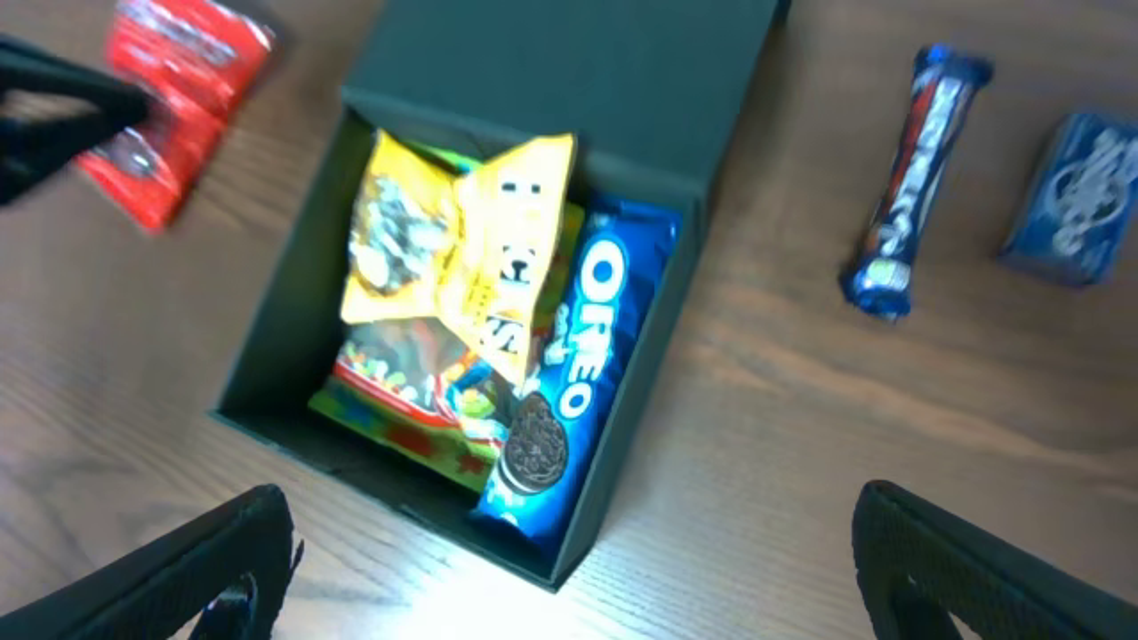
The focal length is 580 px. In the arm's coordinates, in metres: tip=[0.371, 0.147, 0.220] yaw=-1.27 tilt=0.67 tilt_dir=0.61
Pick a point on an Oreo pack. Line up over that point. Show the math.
Oreo pack: pixel (566, 393)
Spot straight below the gripper: (663, 465)
Error right in the picture ≈ -0.040 m
Error up in the picture ≈ 0.034 m
Picture right, in the arm's axes = (cos(yaw), sin(yaw)) = (cos(-1.27), sin(-1.27)) = (0.296, -0.955)
Picture up, in the arm's axes = (-sin(yaw), cos(yaw)) = (0.955, 0.296)
Move = error right · picture right + error up · picture up = -0.040 · (0.296, -0.955) + 0.034 · (0.955, 0.296) = (0.021, 0.048) m
Goal = tip + move = (0.371, 0.147) + (0.021, 0.048) = (0.392, 0.195) m
Distance to move = √(0.021² + 0.048²) = 0.052 m
Lined up before the move (within 0.02 m)? 0.052 ≥ 0.02, so no
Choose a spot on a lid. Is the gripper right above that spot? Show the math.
Lid: pixel (623, 72)
Spot straight below the gripper: (663, 465)
Error right in the picture ≈ -0.007 m
Error up in the picture ≈ 0.182 m
Picture right, in the arm's axes = (cos(yaw), sin(yaw)) = (cos(-1.27), sin(-1.27)) = (0.296, -0.955)
Picture up, in the arm's axes = (-sin(yaw), cos(yaw)) = (0.955, 0.296)
Move = error right · picture right + error up · picture up = -0.007 · (0.296, -0.955) + 0.182 · (0.955, 0.296) = (0.172, 0.061) m
Goal = tip + move = (0.371, 0.147) + (0.172, 0.061) = (0.543, 0.208) m
Distance to move = √(0.172² + 0.061²) = 0.182 m
Lined up (within 0.02 m)? 0.182 ≥ 0.02, so no
